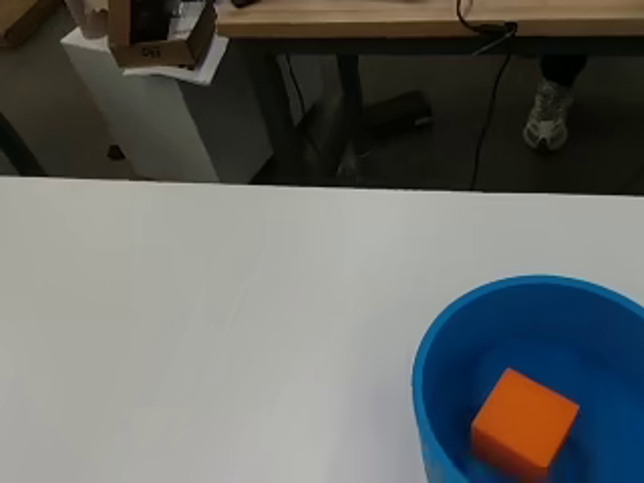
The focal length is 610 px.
Distance of the spot at (270, 214) from camera < 4ft?
(A) No
(B) Yes
=> B
Distance of the spot at (318, 103) from camera < 14ft?
(A) Yes
(B) No
=> A
Distance of the spot at (532, 71) from camera < 5.3ft?
(A) No
(B) Yes
=> A
Distance of the spot at (176, 172) from camera < 3.3ft?
(A) Yes
(B) No
=> B
Distance of the spot at (502, 329) from camera < 0.6ft?
(A) No
(B) Yes
=> A
Distance of the spot at (510, 145) from camera < 11ft?
(A) No
(B) Yes
=> B
How far into the scene is the spot at (522, 105), counting from the camera?
(A) 6.5ft
(B) 3.6ft
=> A
Q: distance between the spot at (532, 71) and the spot at (510, 145)?
(A) 2.0ft
(B) 1.2ft
(C) 0.7ft
=> B
